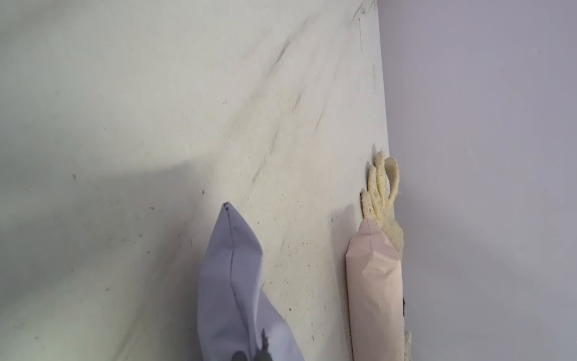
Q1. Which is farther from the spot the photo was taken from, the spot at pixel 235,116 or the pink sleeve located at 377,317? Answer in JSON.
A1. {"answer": "pink sleeve located at 377,317"}

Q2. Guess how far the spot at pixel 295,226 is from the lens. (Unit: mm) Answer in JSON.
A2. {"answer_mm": 236}

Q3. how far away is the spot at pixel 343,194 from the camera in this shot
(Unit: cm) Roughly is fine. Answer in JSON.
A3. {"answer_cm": 33}

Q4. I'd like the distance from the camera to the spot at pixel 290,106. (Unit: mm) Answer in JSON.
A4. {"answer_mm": 235}

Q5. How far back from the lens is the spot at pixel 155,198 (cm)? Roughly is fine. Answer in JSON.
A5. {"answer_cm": 13}

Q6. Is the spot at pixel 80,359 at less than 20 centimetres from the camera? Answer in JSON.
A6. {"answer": true}

